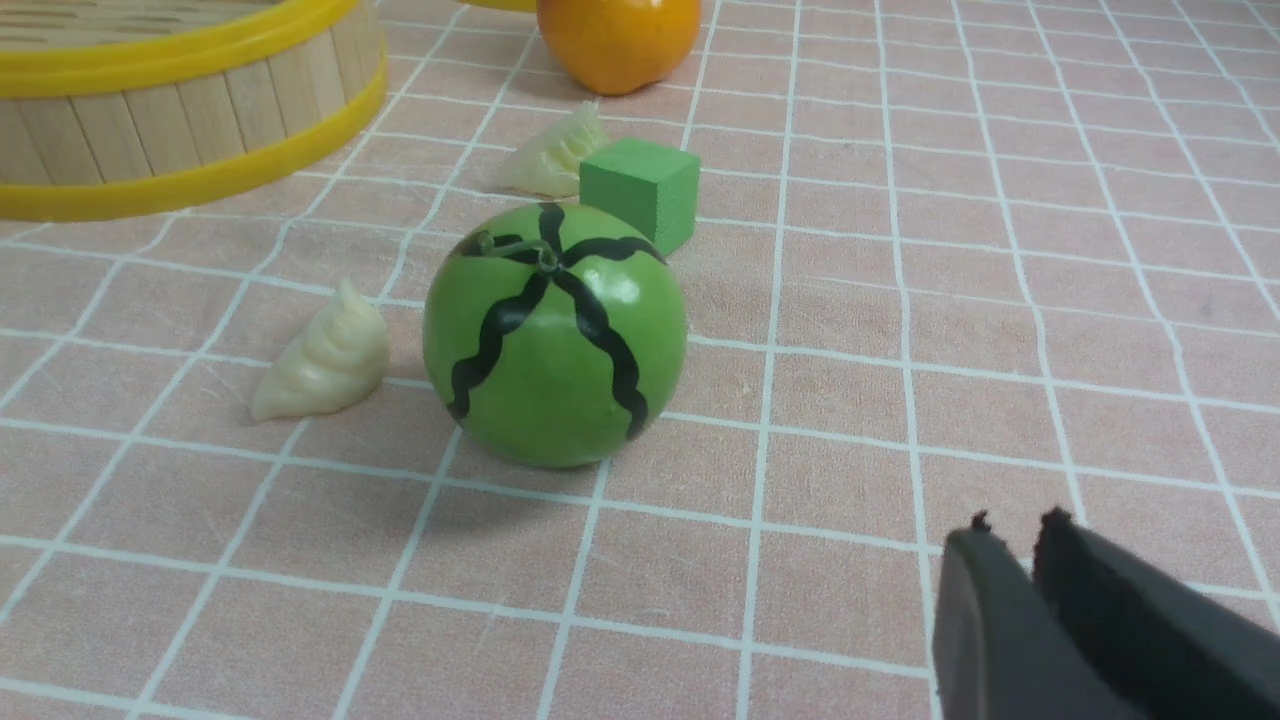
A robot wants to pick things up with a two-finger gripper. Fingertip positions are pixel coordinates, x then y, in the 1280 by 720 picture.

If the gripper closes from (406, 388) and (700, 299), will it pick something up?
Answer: Yes

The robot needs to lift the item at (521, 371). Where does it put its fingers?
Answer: [[423, 298], [693, 385]]

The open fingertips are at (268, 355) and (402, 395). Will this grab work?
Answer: Yes

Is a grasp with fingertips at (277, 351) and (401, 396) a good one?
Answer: Yes

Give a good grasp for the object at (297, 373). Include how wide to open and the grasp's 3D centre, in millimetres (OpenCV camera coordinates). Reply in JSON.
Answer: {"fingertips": [[299, 455], [377, 287]], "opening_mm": 81, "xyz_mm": [-104, -4, 299]}

